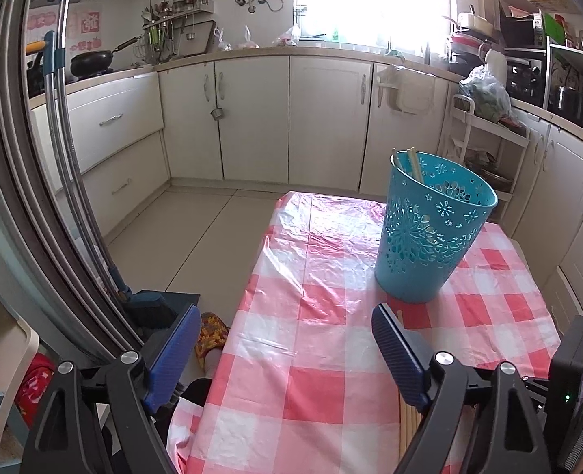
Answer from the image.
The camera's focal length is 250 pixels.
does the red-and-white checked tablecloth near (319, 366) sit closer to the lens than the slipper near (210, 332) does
Yep
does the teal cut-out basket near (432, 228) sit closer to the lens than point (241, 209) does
Yep
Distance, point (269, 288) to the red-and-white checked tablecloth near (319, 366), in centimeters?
11.5
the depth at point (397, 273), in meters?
0.277
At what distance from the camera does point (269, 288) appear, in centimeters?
30.1
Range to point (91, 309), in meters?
0.270
